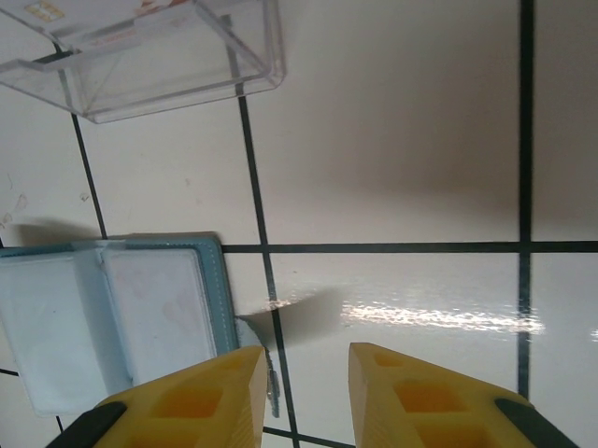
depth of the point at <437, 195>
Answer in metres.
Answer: ~0.13 m.
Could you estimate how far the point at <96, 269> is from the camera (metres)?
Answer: ~0.20 m.
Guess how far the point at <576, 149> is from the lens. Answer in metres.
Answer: ~0.11 m.
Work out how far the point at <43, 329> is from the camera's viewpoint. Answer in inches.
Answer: ~8 in.
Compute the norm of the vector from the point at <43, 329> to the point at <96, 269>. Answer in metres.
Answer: ~0.05 m.
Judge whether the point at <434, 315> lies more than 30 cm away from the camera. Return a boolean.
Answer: False
